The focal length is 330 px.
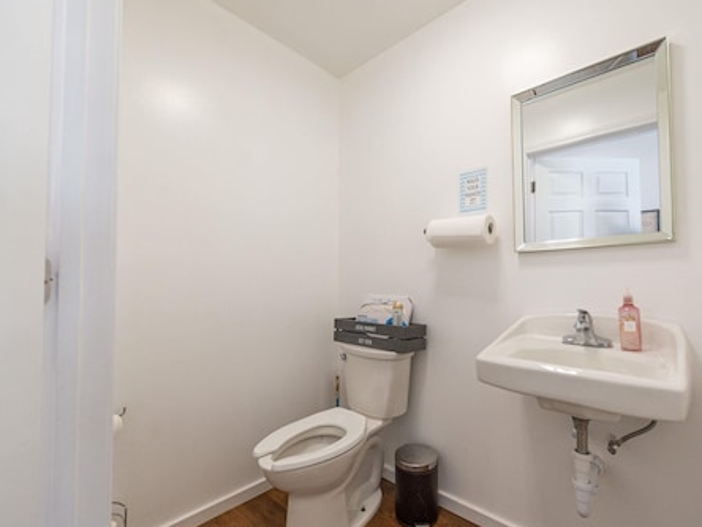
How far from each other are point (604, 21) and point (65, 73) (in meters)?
1.52

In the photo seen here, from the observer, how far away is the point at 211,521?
1.49 meters

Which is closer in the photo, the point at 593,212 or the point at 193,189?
the point at 593,212

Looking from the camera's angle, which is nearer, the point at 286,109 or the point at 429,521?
the point at 429,521

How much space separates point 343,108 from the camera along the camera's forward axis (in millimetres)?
2065

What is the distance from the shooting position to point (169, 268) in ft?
4.87

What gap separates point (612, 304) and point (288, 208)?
154 cm

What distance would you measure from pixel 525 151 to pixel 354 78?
3.94ft

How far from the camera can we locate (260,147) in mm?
1760

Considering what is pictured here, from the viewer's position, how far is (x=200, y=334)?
1.54 meters

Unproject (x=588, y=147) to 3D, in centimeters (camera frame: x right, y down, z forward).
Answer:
(87, -42, 108)

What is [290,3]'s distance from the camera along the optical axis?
1.61 meters

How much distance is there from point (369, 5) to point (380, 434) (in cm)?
207

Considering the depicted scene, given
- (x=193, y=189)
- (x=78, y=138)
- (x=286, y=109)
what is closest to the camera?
(x=78, y=138)

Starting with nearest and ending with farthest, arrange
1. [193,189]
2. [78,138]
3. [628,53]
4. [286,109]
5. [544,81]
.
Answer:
[78,138] → [628,53] → [544,81] → [193,189] → [286,109]

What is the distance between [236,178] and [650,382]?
5.65ft

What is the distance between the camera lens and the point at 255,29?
1.78m

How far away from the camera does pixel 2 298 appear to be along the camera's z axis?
475 mm

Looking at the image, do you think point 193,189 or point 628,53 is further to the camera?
point 193,189

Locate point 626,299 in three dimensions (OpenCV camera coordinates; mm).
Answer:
(893, 117, 922)

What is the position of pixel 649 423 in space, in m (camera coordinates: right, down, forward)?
(0.93, 0.50, 0.87)

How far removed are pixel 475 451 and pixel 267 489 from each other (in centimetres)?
104

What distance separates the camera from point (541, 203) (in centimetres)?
118
